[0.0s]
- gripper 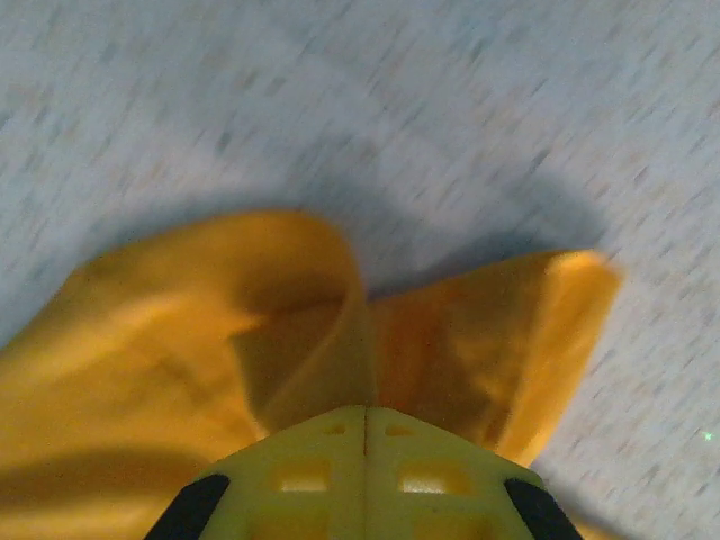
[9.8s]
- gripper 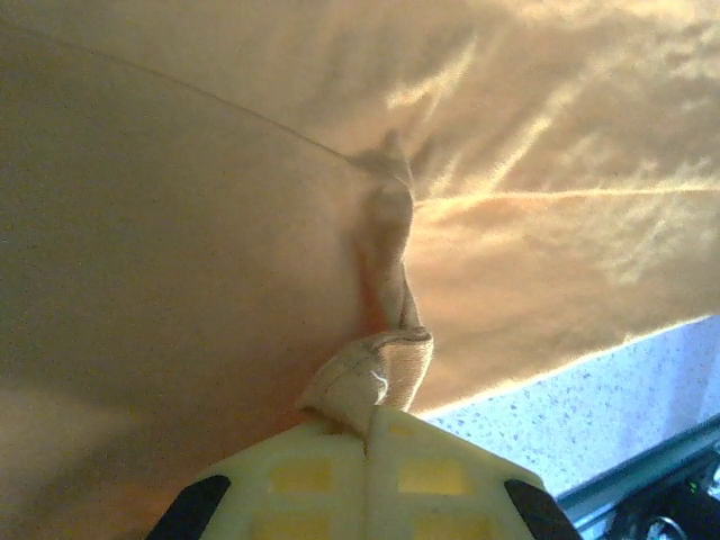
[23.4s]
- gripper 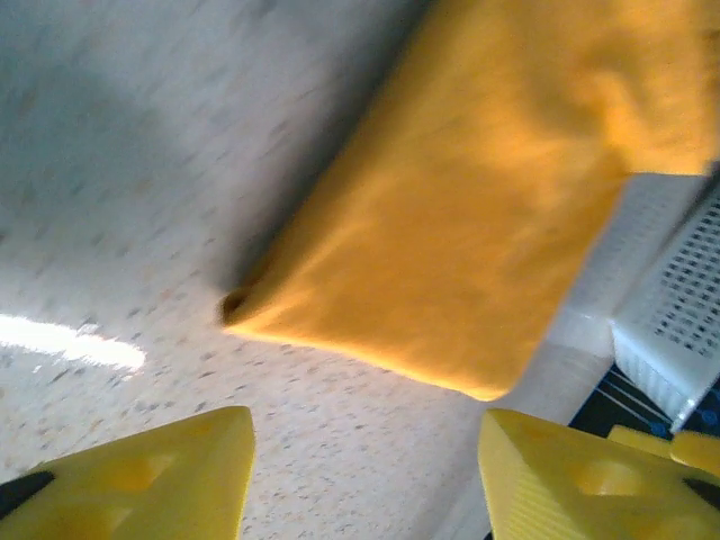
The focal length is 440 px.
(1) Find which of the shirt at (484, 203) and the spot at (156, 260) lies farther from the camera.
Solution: the shirt at (484, 203)
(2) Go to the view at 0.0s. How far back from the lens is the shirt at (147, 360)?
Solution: 0.135 m
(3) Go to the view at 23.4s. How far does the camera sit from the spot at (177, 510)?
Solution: 0.060 m
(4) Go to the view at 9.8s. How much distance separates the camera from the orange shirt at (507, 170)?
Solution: 0.175 m
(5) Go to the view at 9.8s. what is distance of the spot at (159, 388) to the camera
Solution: 0.120 m
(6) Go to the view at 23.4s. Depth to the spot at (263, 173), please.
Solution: 0.122 m
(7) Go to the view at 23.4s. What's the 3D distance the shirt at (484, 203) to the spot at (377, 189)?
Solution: 0.062 m
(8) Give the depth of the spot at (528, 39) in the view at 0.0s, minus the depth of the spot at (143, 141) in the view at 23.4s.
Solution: 0.027 m
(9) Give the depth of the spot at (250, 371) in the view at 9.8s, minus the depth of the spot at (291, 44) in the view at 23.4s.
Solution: 0.023 m
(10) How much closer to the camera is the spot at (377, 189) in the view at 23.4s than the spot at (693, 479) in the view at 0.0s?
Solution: 0.033 m
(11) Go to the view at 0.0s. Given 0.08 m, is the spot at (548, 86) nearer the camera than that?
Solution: no
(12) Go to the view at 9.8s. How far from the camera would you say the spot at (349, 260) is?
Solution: 0.141 m
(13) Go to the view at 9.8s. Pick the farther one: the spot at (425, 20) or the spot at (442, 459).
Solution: the spot at (425, 20)
